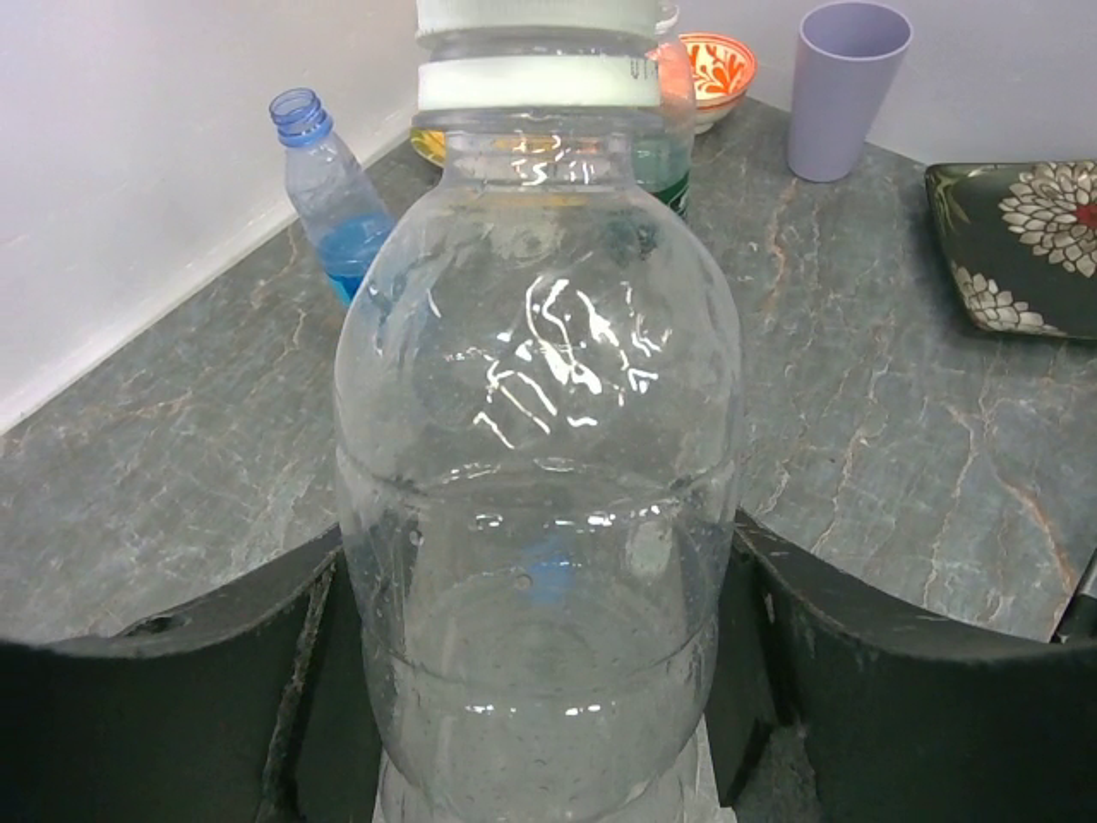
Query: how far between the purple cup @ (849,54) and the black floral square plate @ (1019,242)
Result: 21.5 centimetres
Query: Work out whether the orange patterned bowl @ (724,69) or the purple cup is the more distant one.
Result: The orange patterned bowl lies farther out.
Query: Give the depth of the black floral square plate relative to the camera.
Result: I'd estimate 55.2 centimetres.
